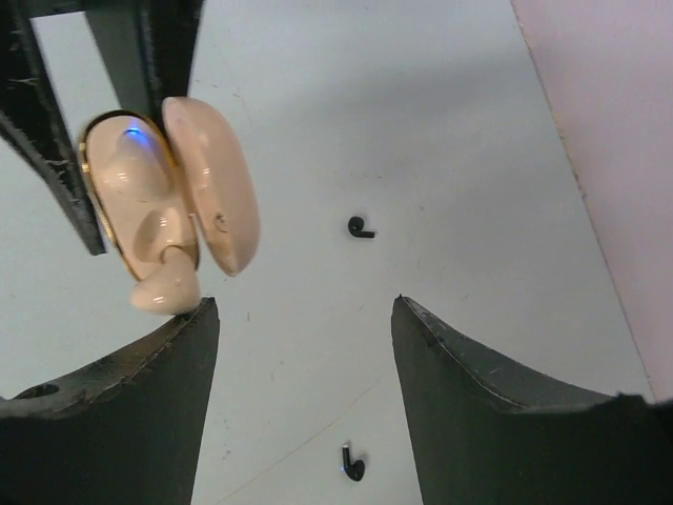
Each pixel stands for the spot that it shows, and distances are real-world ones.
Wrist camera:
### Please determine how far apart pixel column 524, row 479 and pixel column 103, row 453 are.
about 0.06 m

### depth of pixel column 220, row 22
about 0.39 m

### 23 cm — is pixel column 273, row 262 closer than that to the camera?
nope

